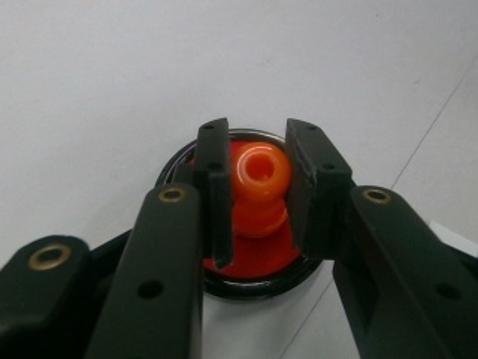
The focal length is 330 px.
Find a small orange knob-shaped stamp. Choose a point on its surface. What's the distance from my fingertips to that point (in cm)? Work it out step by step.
Where the fingertips would meet: at (248, 165), depth ≈ 10.8 cm
Small orange knob-shaped stamp: at (262, 168), depth ≈ 10.3 cm
Ahead = object depth − fingertip depth = 10.3 − 10.8 = -0.5 cm
Right of the fingertips ≈ 0.4 cm
Down from the fingertips ≈ 0.1 cm
Total distance = √(ahead² + right² + down²) = √((-0.5)² + 0.4² + 0.1²) = 0.6 cm
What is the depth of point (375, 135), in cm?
15.3
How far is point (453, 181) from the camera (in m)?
0.142
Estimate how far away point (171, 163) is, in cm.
11.9
